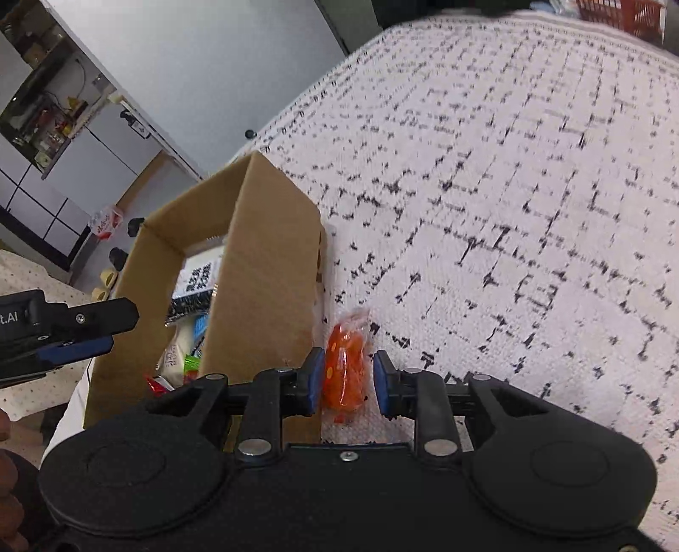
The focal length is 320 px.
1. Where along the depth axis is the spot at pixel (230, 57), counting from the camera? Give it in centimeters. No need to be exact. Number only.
100
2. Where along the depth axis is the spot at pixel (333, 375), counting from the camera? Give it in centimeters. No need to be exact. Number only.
15
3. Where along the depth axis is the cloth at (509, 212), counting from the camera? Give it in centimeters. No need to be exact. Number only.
19
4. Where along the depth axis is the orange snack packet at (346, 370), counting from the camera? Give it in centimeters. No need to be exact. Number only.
15
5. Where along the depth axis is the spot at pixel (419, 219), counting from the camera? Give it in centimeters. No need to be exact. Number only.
22
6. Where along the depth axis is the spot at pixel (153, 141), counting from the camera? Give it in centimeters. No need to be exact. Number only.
190
